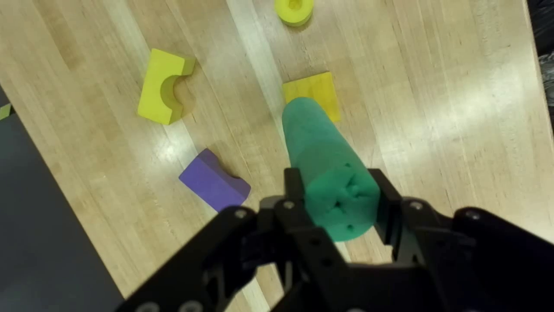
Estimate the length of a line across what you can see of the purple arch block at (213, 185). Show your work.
True size ≈ 4.3 cm
Edge pixels: (202, 199), (227, 170)
Size in pixels = √((227 - 202)² + (199 - 170)²) = 38 px
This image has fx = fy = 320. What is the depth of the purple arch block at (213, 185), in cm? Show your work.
Depth = focal length · true size / size in pixels = 320 · 4.3 / 38 = 36.2 cm
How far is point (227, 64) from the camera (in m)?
0.366
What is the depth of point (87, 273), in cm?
174.0
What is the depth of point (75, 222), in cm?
164.5
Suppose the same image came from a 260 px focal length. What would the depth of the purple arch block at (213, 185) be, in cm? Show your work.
Depth = focal length · true size / size in pixels = 260 · 4.3 / 38 = 29.4 cm
